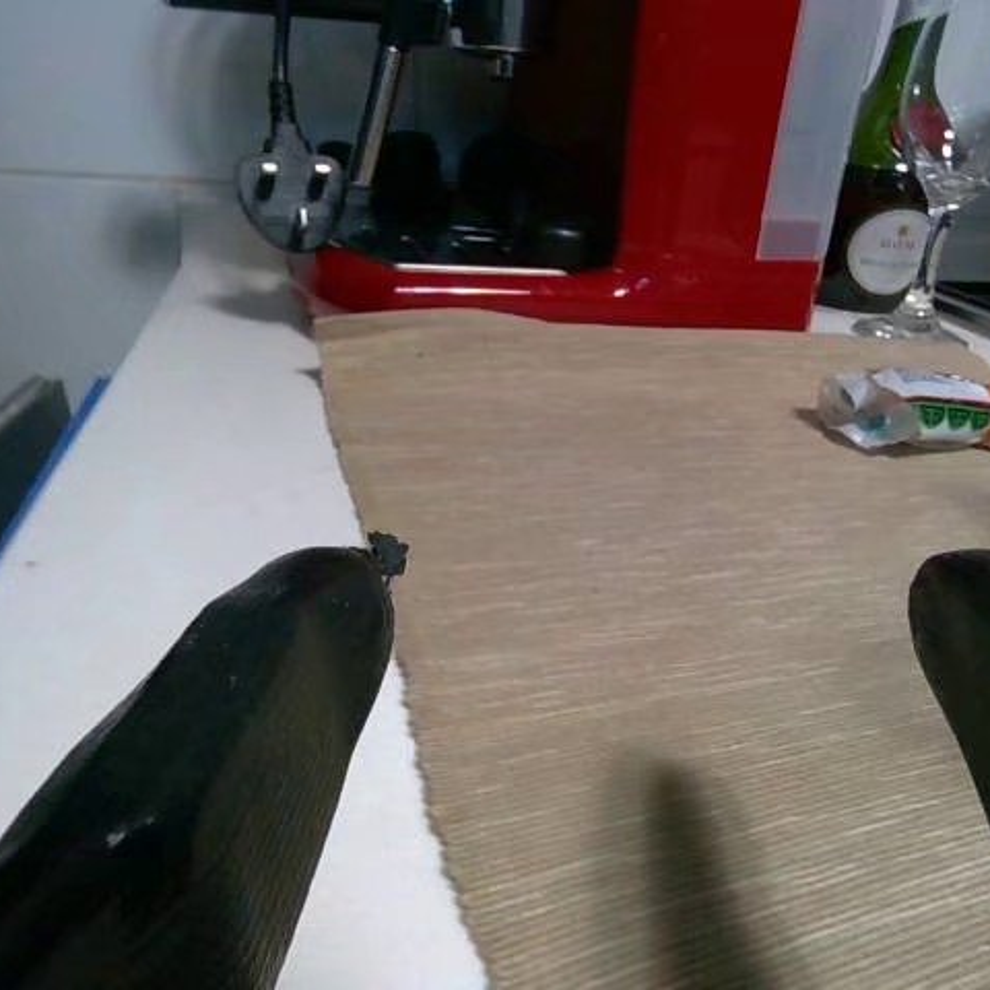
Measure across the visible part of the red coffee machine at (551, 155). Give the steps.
Physical size: about 22.5 cm
Opposite edges: (351, 149), (839, 165)
Apparent size = sqrt((839 - 351)^2 + (165 - 149)^2) = 488 px
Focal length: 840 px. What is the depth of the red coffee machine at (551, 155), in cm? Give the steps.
Depth = focal length * physical size / apparent size = 840 * 22.5 / 488 = 38.7 cm
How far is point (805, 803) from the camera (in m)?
0.155
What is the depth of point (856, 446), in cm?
32.6
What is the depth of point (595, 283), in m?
0.382
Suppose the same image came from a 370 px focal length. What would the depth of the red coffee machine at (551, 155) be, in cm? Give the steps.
Depth = focal length * physical size / apparent size = 370 * 22.5 / 488 = 17.1 cm
